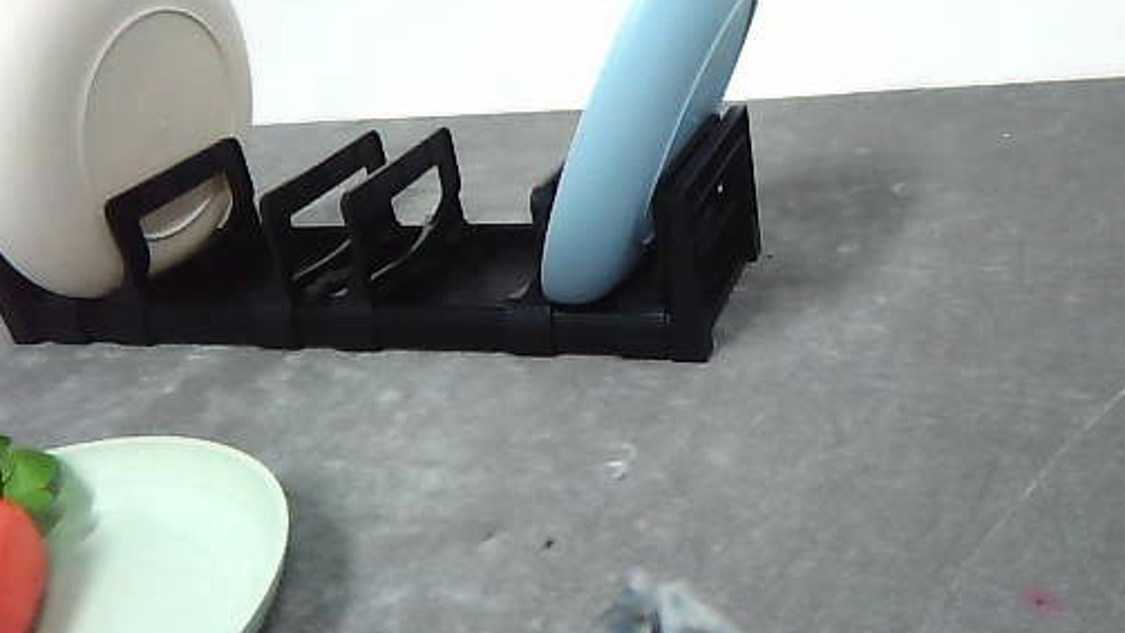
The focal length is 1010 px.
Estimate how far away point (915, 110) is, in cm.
67.9
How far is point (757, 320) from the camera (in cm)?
46.4
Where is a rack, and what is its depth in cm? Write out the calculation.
Pixel: (374, 280)
Opposite edges: (350, 145), (363, 350)
Size in the image = sqrt((363 - 350)^2 + (350 - 145)^2) = 205 px
Actual size ≈ 10.5 cm
Depth = focal length * actual size / size in the image = 1010 * 10.5 / 205 = 51.7 cm
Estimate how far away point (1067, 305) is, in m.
0.434
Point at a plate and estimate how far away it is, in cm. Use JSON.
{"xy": [171, 540], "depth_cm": 37.5}
